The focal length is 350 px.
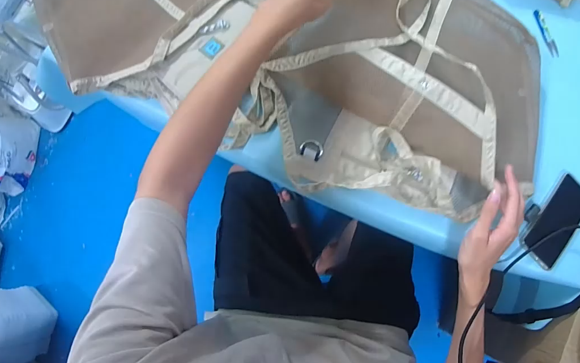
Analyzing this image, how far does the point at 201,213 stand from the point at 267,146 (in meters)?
0.819

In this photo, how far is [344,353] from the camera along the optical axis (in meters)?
0.542

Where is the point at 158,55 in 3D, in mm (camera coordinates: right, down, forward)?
(-227, -202, 526)

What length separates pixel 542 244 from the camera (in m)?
0.432

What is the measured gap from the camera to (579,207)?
1.444 ft

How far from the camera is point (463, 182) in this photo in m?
0.479

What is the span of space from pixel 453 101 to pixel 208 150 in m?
0.345

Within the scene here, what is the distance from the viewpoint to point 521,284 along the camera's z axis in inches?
24.66

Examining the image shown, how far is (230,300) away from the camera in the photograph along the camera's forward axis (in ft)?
2.095

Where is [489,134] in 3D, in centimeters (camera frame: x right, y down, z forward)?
(27.9, -6.0, 42.8)

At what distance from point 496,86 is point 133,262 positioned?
591mm

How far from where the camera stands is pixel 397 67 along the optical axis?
47.6 cm

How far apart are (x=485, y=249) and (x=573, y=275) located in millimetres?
222

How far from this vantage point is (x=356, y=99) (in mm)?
525

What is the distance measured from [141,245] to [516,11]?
0.776m

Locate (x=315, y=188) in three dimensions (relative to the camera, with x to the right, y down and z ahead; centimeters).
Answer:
(3.4, 0.9, 46.4)

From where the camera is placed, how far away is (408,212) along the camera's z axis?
466 millimetres

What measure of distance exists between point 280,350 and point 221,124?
0.309 metres
